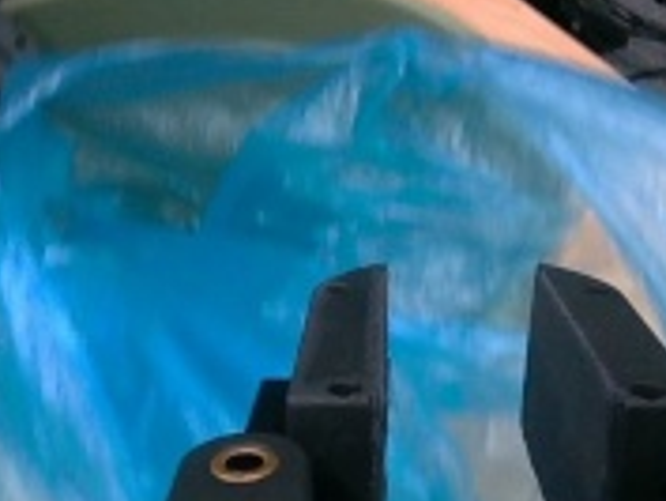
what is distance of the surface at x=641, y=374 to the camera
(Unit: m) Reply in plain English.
Looking through the camera, the surface at x=641, y=374 is about 0.077 m away.
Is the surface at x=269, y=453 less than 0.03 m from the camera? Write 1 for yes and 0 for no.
0
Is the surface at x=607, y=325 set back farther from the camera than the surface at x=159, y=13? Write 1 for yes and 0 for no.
0
